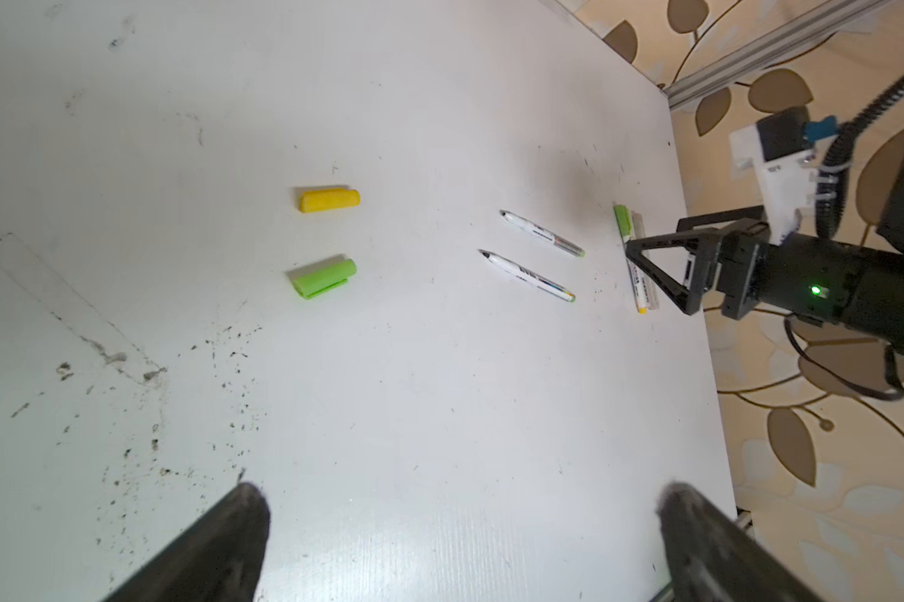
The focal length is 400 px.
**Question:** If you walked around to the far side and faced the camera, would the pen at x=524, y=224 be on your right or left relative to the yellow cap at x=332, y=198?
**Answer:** Left.

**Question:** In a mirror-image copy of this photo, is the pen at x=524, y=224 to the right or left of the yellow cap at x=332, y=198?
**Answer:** Left.

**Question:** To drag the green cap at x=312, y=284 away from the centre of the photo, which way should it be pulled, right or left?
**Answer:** Left.

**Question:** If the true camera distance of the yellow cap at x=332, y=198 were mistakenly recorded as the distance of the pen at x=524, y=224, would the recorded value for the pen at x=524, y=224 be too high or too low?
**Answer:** Too low.

